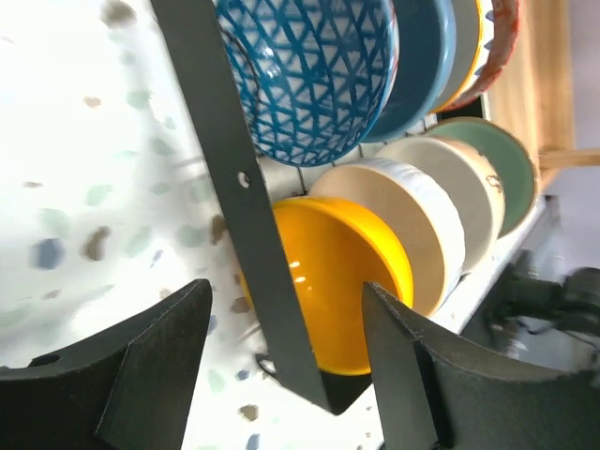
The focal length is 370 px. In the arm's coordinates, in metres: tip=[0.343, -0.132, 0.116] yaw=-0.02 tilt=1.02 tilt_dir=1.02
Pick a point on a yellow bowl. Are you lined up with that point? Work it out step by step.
Yellow bowl: at (340, 247)
Spot straight below the gripper: (183, 264)
Error right in the picture ~ 0.067 m
Error up in the picture ~ 0.011 m
Picture right, in the arm's axes = (cos(yaw), sin(yaw)) = (cos(-0.02), sin(-0.02)) = (1.000, -0.020)
Picture up, in the arm's axes = (-sin(yaw), cos(yaw)) = (0.020, 1.000)
Move = error right * picture right + error up * picture up = 0.067 * (1.000, -0.020) + 0.011 * (0.020, 1.000) = (0.067, 0.010) m
New position = tip + move = (0.343, -0.132) + (0.067, 0.010) = (0.410, -0.122) m
Distance to move = sqrt(0.067**2 + 0.010**2) = 0.068 m
Lined up (within 0.02 m)? 0.068 >= 0.02, so no
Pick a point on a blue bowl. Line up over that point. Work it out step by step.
Blue bowl: at (313, 61)
Spot straight below the gripper: (183, 264)
Error right in the picture ~ 0.068 m
Error up in the picture ~ 0.130 m
Picture right, in the arm's axes = (cos(yaw), sin(yaw)) = (cos(-0.02), sin(-0.02)) = (1.000, -0.020)
Picture up, in the arm's axes = (-sin(yaw), cos(yaw)) = (0.020, 1.000)
Move = error right * picture right + error up * picture up = 0.068 * (1.000, -0.020) + 0.130 * (0.020, 1.000) = (0.071, 0.129) m
New position = tip + move = (0.343, -0.132) + (0.071, 0.129) = (0.414, -0.003) m
Distance to move = sqrt(0.071**2 + 0.129**2) = 0.147 m
Lined up before moving (within 0.02 m)? 0.147 >= 0.02, so no
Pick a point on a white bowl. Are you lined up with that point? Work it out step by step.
White bowl: at (395, 189)
Spot straight below the gripper: (183, 264)
Error right in the picture ~ 0.082 m
Error up in the picture ~ 0.045 m
Picture right, in the arm's axes = (cos(yaw), sin(yaw)) = (cos(-0.02), sin(-0.02)) = (1.000, -0.020)
Picture up, in the arm's axes = (-sin(yaw), cos(yaw)) = (0.020, 1.000)
Move = error right * picture right + error up * picture up = 0.082 * (1.000, -0.020) + 0.045 * (0.020, 1.000) = (0.083, 0.043) m
New position = tip + move = (0.343, -0.132) + (0.083, 0.043) = (0.426, -0.089) m
Distance to move = sqrt(0.083**2 + 0.043**2) = 0.093 m
Lined up (within 0.02 m)? 0.093 >= 0.02, so no
